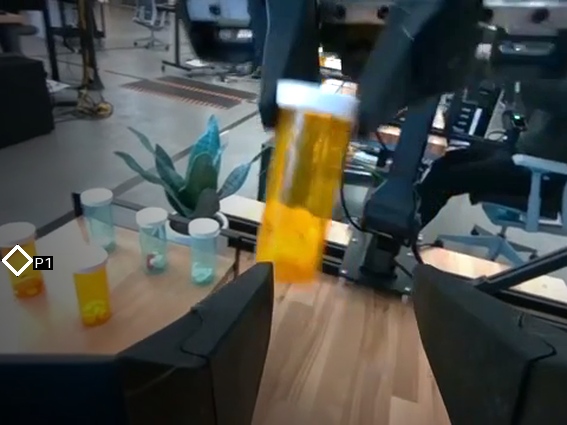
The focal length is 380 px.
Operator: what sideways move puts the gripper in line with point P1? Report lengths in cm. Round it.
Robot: 26 centimetres to the left.
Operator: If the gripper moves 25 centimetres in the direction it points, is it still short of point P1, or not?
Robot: No.
